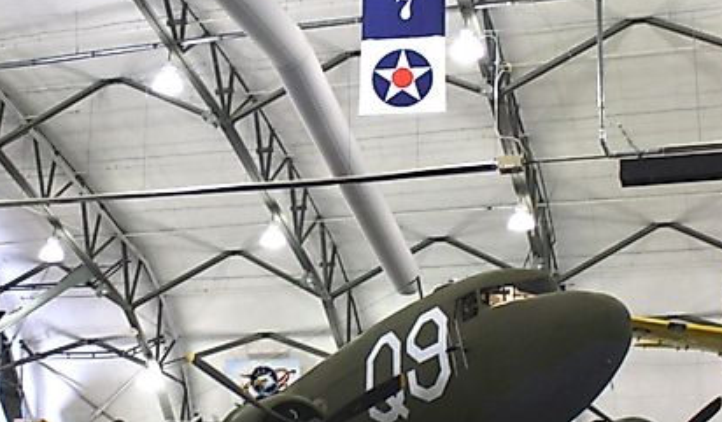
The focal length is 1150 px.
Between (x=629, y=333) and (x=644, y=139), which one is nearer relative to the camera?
(x=629, y=333)

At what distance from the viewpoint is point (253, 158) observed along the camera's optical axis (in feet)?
92.0

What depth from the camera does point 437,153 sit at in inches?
1107

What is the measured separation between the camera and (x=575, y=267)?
30742 millimetres

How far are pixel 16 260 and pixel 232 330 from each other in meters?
6.90

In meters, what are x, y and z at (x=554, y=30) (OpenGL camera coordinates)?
(4.07, 3.82, -24.65)

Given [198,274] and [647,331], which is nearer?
[647,331]

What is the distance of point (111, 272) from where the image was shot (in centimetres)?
3259

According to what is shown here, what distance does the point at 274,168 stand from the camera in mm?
29217

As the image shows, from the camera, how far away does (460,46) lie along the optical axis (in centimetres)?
2106

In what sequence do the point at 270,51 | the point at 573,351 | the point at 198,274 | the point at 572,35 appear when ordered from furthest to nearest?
1. the point at 198,274
2. the point at 572,35
3. the point at 270,51
4. the point at 573,351

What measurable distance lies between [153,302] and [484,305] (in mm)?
23703

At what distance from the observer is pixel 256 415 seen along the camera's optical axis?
11701 millimetres

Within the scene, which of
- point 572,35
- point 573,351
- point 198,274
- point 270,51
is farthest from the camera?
point 198,274

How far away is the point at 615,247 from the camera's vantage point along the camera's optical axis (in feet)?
97.8

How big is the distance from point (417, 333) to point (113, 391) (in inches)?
995

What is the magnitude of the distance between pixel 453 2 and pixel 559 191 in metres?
7.75

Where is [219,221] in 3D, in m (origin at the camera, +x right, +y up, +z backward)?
(-3.94, -0.29, -31.95)

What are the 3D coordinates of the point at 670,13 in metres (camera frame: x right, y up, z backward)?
(6.31, 4.06, -24.09)

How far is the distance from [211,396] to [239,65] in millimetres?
11965

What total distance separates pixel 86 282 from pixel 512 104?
1327cm

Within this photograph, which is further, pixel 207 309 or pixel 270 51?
pixel 207 309

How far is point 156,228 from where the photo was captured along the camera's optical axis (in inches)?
1290
